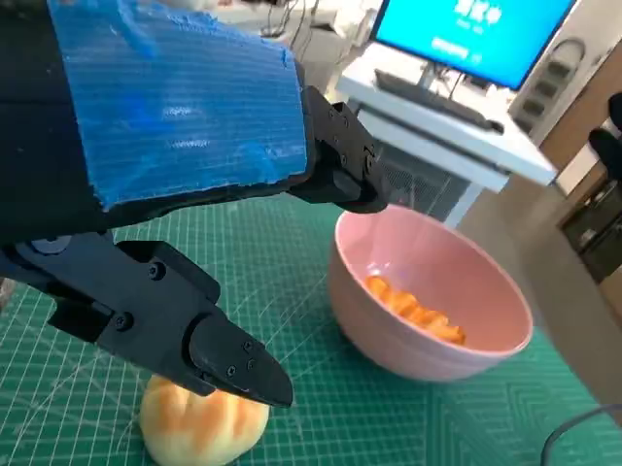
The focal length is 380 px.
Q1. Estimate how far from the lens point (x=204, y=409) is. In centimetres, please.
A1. 21.2

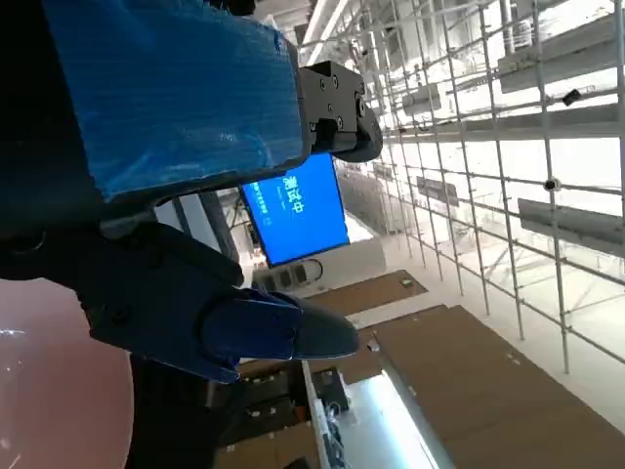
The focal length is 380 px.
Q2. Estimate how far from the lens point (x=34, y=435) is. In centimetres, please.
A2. 21.8

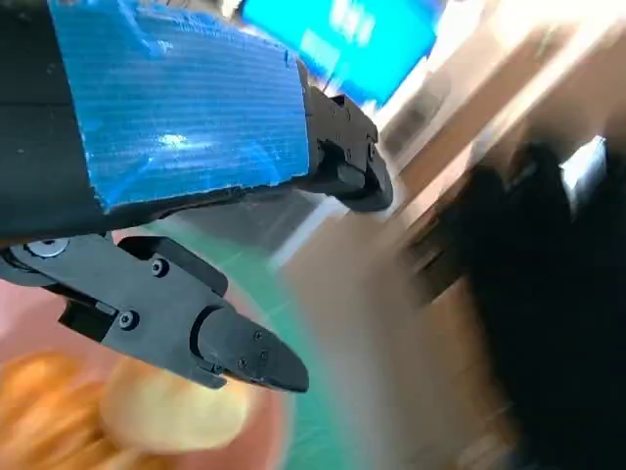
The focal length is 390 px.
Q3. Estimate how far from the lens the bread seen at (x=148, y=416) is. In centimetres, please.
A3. 17.0

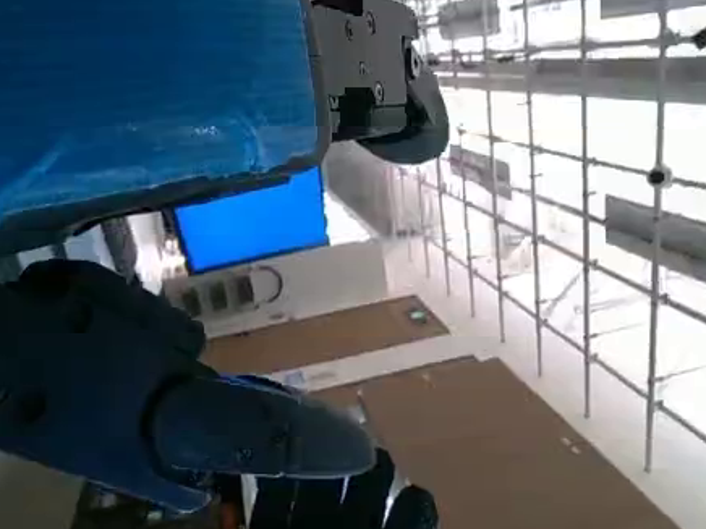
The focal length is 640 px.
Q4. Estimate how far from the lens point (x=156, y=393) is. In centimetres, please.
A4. 7.6

